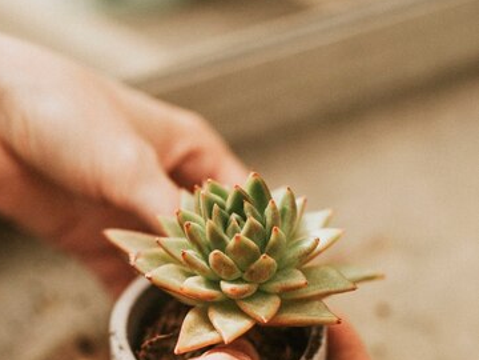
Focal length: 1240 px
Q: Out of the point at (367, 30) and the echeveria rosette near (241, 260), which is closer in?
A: The echeveria rosette near (241, 260)
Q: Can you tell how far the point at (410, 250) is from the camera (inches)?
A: 22.4 inches
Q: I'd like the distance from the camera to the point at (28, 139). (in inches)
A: 20.1 inches
